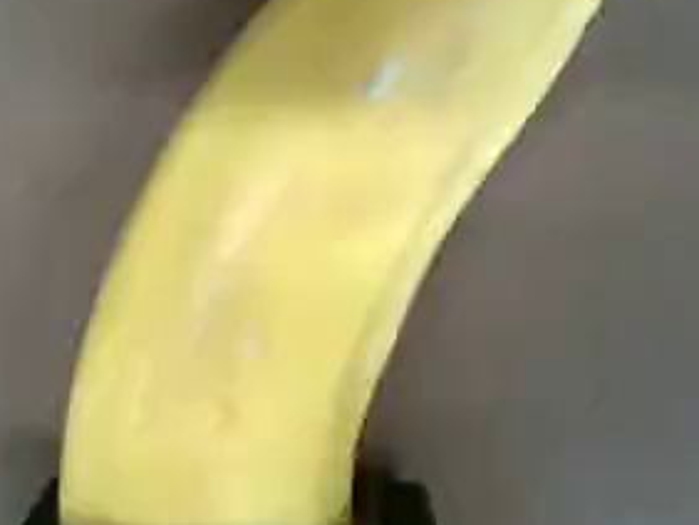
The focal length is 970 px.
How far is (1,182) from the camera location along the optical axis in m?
0.136

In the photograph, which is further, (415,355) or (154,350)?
(415,355)

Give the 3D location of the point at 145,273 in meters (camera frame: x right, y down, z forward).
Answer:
(-0.025, 0.001, 0.115)

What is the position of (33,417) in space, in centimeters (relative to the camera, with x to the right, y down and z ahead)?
(-4.9, 2.4, 14.8)

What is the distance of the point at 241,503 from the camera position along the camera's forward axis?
121 mm

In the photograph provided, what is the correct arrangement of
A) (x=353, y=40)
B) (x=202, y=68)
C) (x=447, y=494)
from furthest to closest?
(x=447, y=494) > (x=202, y=68) > (x=353, y=40)

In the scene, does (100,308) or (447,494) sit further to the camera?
(447,494)

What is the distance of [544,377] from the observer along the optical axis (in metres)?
0.152

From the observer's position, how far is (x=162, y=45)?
132mm

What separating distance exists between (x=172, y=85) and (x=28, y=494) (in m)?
0.070

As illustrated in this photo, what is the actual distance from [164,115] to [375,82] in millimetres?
40

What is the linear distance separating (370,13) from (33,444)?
0.088m

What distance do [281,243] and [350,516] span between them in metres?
0.046

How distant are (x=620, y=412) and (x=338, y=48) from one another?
80 mm

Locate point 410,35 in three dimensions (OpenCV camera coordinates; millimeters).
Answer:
(7, -26, 107)

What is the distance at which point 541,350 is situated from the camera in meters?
0.151

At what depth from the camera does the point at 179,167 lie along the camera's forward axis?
11.3 cm

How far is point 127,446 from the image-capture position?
118 millimetres

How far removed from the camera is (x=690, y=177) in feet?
0.471

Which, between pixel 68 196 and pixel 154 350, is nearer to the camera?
pixel 154 350

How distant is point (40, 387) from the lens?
147mm

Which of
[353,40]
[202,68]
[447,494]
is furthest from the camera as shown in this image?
[447,494]
